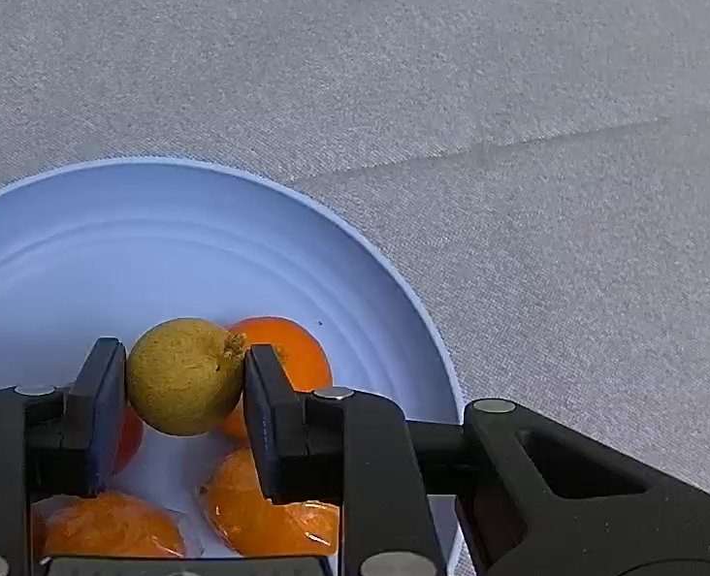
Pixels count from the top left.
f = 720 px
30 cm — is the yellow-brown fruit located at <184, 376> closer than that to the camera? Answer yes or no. Yes.
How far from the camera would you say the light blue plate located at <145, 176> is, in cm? Depth: 23.0 cm.
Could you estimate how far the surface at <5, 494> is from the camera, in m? Around 0.068 m.
